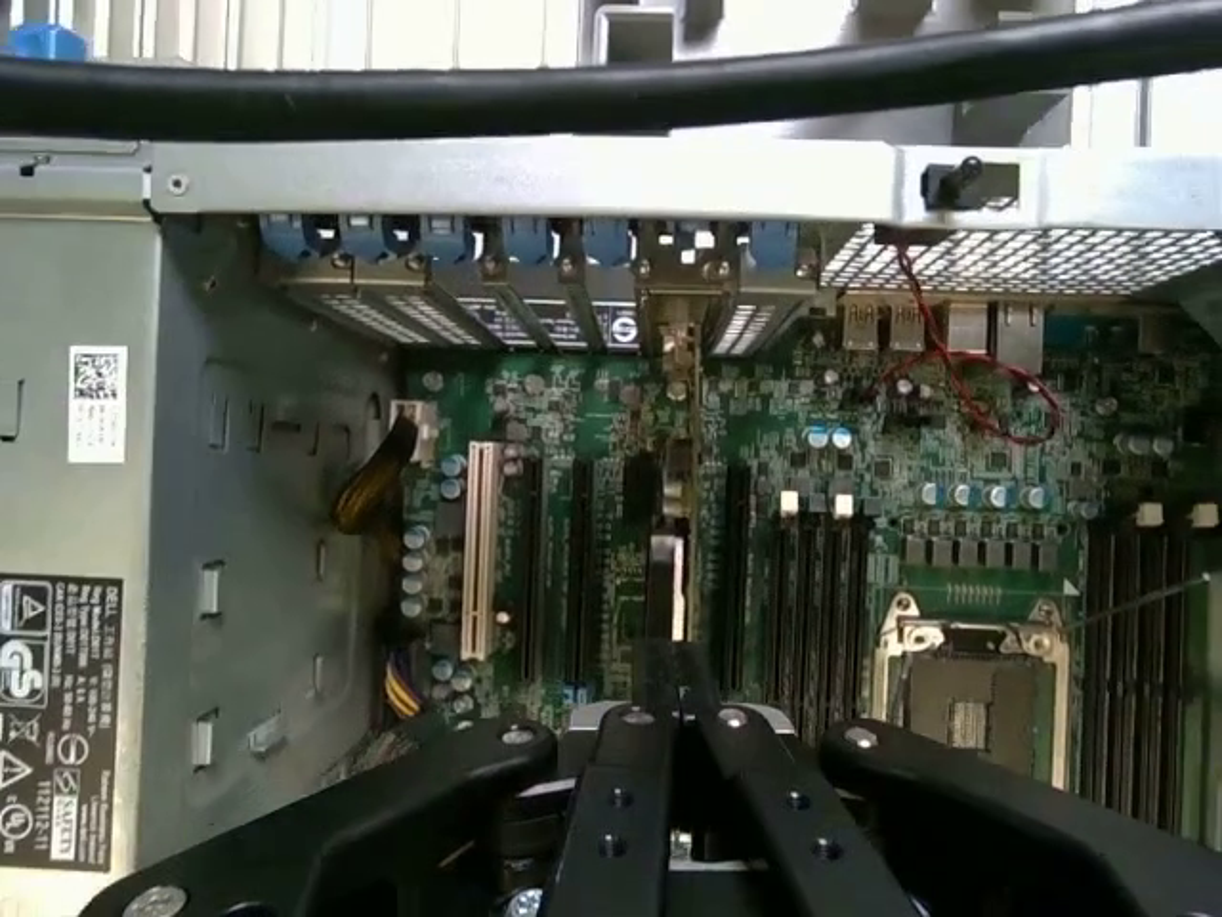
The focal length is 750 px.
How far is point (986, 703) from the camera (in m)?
0.29
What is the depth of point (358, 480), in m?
0.24
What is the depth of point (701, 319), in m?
0.23
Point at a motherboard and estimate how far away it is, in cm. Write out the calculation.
Pixel: (884, 558)
Opposite edges: (403, 512), (1201, 572)
Span in the image = sqrt((1201 - 403)**2 + (572 - 512)**2) = 800 px
Actual span ~ 31.8 cm
Depth = focal length * actual span / span in the image = 750 * 31.8 / 800 = 29.8 cm
